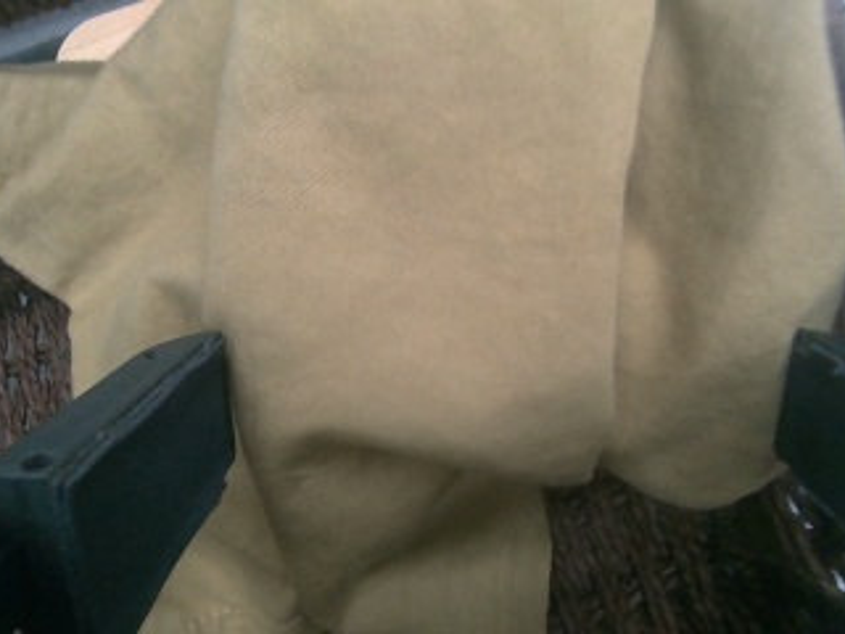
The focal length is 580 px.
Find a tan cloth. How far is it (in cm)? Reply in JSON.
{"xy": [487, 204], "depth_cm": 9.0}
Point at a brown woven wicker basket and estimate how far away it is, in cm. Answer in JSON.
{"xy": [753, 566], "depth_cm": 14.8}
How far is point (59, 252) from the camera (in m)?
0.13
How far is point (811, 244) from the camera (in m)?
0.08
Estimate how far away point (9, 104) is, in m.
0.13
